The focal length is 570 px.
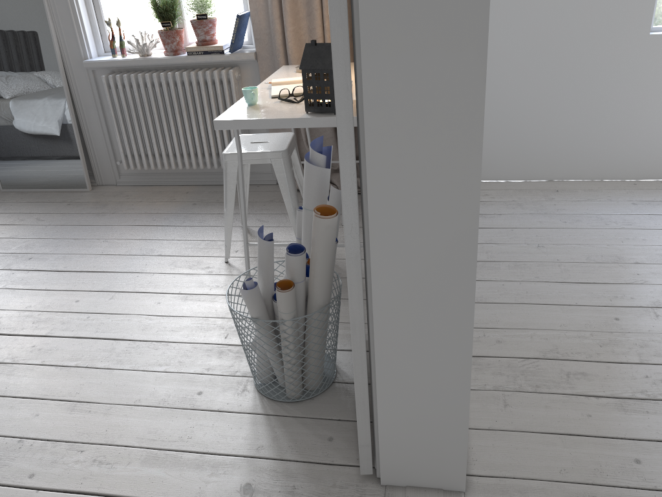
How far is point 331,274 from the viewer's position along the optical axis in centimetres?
169

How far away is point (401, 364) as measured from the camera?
136 cm

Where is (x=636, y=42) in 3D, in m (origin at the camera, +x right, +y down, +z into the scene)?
(1.60, -1.07, 3.00)

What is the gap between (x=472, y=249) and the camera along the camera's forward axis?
119 cm

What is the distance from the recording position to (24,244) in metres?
3.14

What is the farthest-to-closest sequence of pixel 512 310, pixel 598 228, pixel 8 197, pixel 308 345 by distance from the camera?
pixel 8 197
pixel 598 228
pixel 512 310
pixel 308 345

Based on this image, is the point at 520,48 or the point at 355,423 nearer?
the point at 355,423

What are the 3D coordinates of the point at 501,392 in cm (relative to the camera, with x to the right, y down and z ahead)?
(55, 47, 185)

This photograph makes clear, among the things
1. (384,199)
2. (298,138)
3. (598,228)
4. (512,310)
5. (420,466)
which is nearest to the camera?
(384,199)

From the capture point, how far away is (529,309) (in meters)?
2.25

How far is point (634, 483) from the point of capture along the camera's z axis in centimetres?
151

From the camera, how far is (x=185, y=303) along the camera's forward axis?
2469mm

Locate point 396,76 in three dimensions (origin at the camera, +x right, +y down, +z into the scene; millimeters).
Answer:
(121, -314, 1057)

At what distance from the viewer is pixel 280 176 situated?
8.52 ft

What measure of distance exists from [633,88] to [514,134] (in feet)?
2.12

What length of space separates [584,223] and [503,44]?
1062 millimetres

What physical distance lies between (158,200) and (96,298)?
45.0 inches

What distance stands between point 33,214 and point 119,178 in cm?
59

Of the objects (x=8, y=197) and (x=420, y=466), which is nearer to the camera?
(x=420, y=466)

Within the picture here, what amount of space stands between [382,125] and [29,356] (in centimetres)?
180

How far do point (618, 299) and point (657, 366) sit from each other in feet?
1.35

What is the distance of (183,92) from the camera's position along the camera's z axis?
3436 mm

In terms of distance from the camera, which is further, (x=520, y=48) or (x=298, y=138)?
(x=298, y=138)
